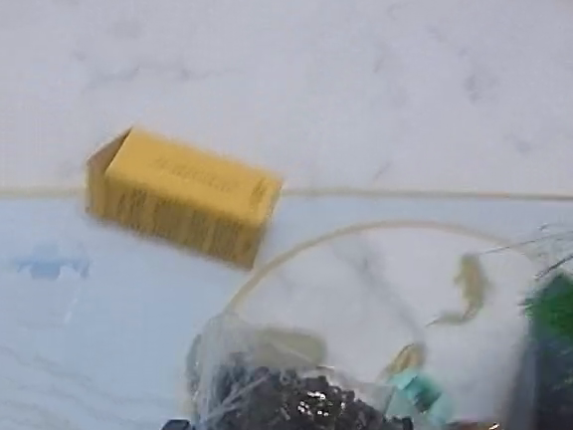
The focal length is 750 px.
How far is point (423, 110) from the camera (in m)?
0.429
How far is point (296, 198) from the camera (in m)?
0.356
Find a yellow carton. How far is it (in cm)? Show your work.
Position in the image: (155, 185)
Opposite edges: (89, 163), (267, 223)
Apparent size = √((267 − 89)² + (223 − 163)²) = 188 px
True size ≈ 7.8 cm
Depth = focal length × true size ÷ apparent size = 750 × 7.8 ÷ 188 = 31.1 cm
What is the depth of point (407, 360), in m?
0.310
